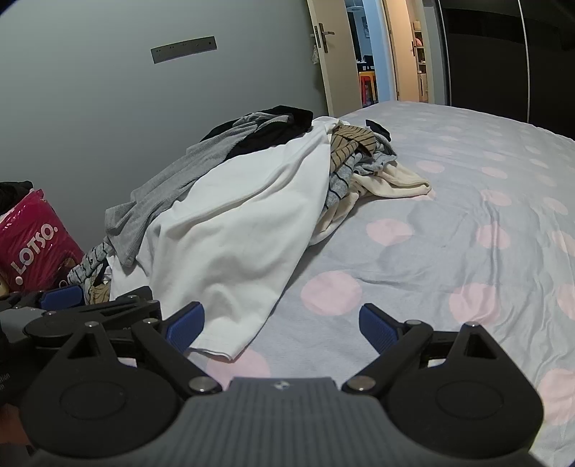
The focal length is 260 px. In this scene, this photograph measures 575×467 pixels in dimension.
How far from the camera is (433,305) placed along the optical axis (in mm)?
260

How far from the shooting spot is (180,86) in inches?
50.08

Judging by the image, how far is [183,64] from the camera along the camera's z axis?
48.26 inches

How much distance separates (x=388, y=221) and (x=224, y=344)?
0.305 meters

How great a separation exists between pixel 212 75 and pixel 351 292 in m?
1.587

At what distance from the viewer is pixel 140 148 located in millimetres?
1259

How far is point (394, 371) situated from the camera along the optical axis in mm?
60

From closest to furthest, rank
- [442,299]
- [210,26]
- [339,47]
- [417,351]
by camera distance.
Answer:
[417,351], [442,299], [210,26], [339,47]

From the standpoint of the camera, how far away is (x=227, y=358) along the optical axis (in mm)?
268

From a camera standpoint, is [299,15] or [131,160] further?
[299,15]

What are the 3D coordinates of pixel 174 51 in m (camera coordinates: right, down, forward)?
(-0.624, -1.104, 1.162)

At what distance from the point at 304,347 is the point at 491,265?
10.78 inches

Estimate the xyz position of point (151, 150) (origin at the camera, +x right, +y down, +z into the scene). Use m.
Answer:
(-0.729, -0.509, 1.305)

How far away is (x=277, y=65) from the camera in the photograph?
1.591 meters

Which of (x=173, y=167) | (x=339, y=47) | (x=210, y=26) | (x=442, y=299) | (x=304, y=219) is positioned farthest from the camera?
(x=339, y=47)

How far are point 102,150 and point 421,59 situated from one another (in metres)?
4.326

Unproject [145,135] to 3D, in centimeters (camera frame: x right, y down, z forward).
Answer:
(-75.3, -58.4, 125.2)

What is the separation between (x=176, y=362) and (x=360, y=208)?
16.84 inches

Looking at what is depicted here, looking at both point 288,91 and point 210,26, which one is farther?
point 288,91

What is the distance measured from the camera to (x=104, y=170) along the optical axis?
116.0 cm

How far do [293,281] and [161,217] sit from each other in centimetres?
18.3

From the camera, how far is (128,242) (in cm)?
29.2

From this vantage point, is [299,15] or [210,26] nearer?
[210,26]
